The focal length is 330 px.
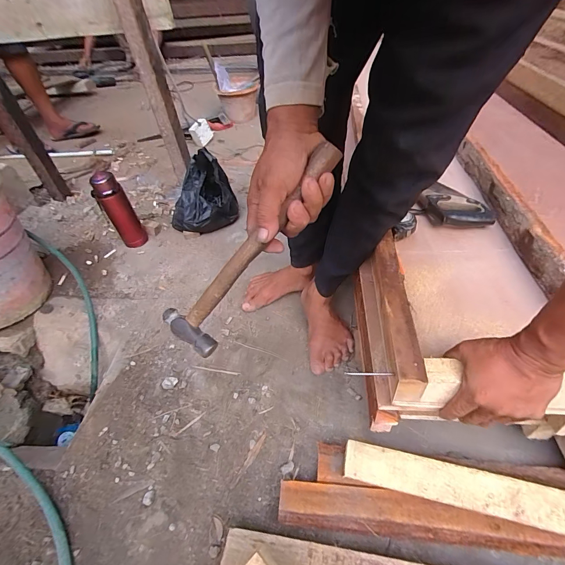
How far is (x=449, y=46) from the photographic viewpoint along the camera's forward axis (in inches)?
14.98

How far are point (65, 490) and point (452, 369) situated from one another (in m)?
0.670

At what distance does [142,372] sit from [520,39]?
836mm

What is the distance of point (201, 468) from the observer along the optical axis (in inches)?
22.76

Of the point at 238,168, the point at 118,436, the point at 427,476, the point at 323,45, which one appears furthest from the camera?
the point at 238,168

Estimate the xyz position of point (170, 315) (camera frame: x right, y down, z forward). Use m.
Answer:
(-0.144, 0.043, 0.412)

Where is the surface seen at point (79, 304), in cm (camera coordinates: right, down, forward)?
(-56.5, 6.1, 89.5)

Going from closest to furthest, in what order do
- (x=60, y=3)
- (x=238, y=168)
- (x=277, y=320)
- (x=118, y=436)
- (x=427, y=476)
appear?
(x=427, y=476) → (x=118, y=436) → (x=277, y=320) → (x=60, y=3) → (x=238, y=168)

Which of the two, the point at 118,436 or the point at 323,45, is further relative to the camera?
the point at 118,436

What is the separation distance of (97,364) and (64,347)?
11.6cm

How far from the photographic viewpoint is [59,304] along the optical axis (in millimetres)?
905

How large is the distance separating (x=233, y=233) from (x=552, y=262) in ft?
2.674

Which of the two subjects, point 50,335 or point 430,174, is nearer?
point 430,174

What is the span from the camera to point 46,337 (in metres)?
0.855

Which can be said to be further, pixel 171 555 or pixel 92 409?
pixel 92 409

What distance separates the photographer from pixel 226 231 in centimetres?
107.9

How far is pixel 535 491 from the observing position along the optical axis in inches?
17.93

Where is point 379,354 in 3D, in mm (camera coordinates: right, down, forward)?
(156, 118, 525)

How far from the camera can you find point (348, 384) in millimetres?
674

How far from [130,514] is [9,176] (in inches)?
49.49

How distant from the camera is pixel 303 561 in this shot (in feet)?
1.462

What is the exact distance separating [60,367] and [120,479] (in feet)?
1.461

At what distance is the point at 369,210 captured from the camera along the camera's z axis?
556 millimetres
